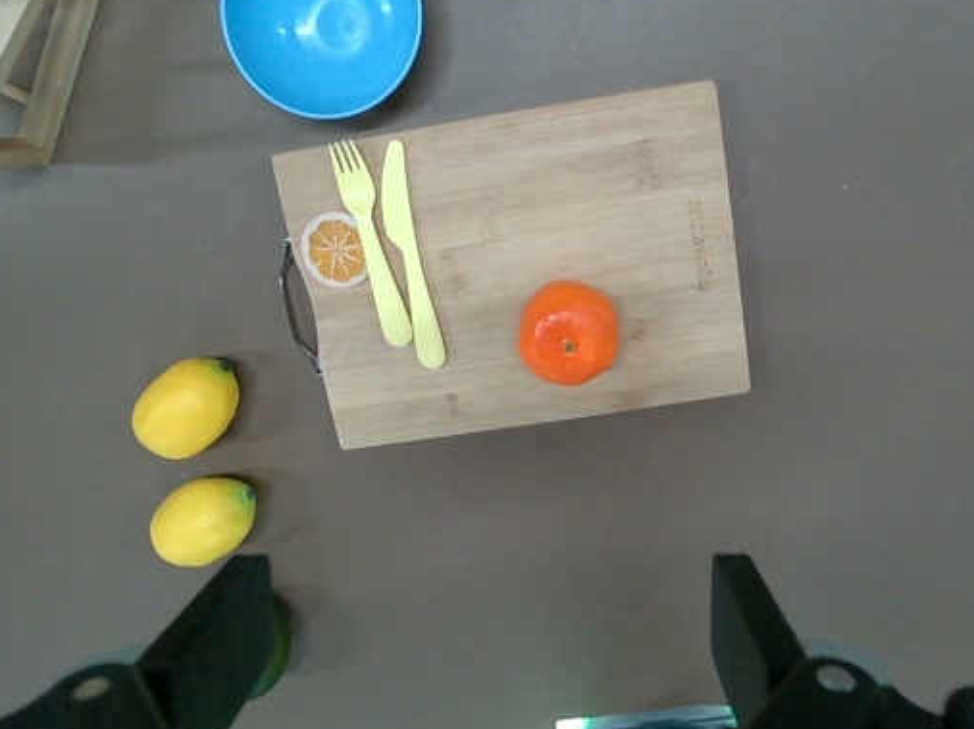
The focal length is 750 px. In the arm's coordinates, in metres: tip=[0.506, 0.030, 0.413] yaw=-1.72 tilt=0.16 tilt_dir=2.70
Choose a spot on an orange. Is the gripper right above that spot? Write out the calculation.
Orange: pixel (570, 327)
Spot straight below the gripper: (551, 243)
Error right in the picture ≈ 0.013 m
Error up in the picture ≈ -0.048 m
Picture right, in the arm's axes = (cos(yaw), sin(yaw)) = (cos(-1.72), sin(-1.72)) = (-0.149, -0.989)
Picture up, in the arm's axes = (-sin(yaw), cos(yaw)) = (0.989, -0.149)
Move = error right * picture right + error up * picture up = 0.013 * (-0.149, -0.989) + (-0.048) * (0.989, -0.149) = (-0.049, -0.006) m
Goal = tip + move = (0.506, 0.030) + (-0.049, -0.006) = (0.457, 0.024) m
Length of the move = sqrt((-0.049)^2 + (-0.006)^2) = 0.049 m
Lined up (within 0.02 m)? 0.049 >= 0.02, so no
